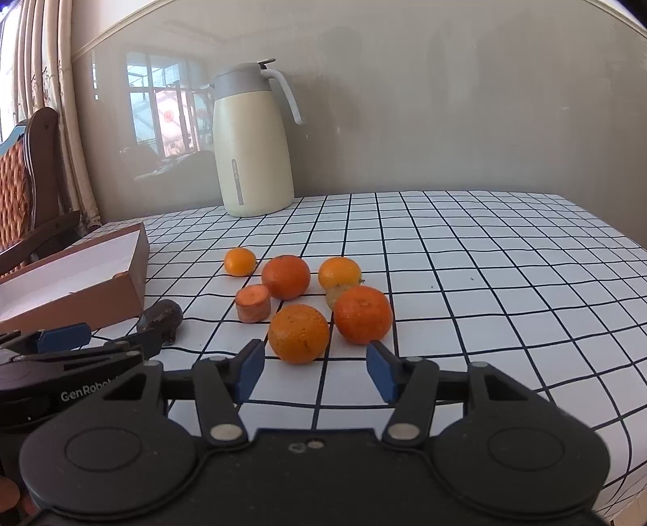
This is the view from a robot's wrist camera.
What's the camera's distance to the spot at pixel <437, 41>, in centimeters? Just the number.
41.9
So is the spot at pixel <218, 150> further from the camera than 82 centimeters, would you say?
no
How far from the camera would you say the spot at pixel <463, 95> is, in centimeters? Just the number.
46.3
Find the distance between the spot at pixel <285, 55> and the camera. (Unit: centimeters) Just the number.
48.2
